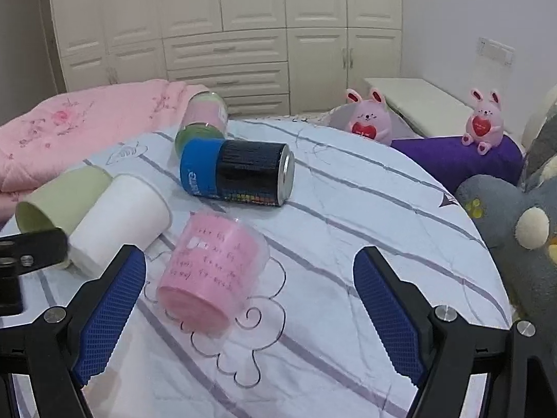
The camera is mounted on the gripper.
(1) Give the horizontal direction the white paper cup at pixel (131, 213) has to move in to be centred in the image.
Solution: right
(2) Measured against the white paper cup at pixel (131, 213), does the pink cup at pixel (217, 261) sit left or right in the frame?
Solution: right
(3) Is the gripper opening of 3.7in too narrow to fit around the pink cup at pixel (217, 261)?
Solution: no
